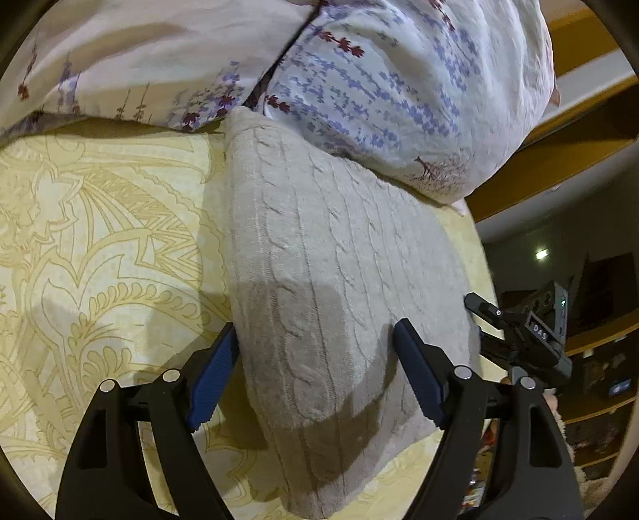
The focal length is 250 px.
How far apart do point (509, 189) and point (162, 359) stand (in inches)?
65.66

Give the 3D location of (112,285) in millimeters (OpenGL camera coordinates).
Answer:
(-101, -12, -88)

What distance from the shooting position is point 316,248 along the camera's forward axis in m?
0.113

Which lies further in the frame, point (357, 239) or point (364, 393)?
point (357, 239)

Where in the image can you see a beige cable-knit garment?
(320, 280)

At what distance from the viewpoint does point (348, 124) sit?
0.532 feet

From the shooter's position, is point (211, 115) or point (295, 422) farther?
point (211, 115)

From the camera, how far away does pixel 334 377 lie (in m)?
0.092

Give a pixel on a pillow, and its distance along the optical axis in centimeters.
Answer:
(399, 100), 15.1 centimeters

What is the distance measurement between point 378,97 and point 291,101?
0.062 metres

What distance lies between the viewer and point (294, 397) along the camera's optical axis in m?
0.085

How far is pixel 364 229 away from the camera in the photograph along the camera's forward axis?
0.472 feet

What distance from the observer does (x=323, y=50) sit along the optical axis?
118mm

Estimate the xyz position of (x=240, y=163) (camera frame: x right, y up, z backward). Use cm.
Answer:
(-4.2, 5.1, -11.9)

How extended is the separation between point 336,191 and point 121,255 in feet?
0.410

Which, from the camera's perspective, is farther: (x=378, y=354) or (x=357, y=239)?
(x=357, y=239)

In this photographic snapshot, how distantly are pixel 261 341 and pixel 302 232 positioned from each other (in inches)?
2.04

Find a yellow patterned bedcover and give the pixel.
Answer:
[100, 224]

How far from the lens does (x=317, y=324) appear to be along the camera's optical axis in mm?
98

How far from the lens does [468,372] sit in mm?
69
